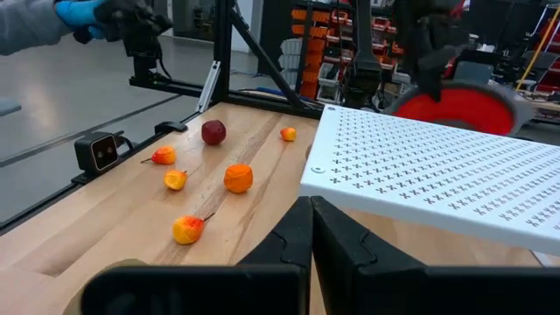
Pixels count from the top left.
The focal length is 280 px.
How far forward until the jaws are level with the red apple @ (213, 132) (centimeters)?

41.5 cm

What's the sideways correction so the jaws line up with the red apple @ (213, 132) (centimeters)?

13.9 cm to the left

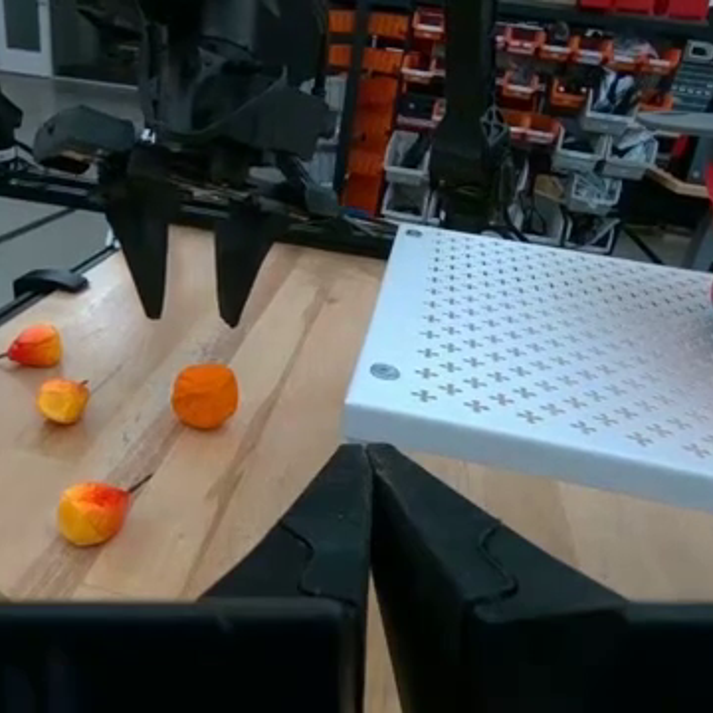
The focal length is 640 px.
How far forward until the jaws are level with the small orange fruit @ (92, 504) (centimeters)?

16.4 cm

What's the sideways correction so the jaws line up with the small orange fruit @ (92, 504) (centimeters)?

10.9 cm to the left

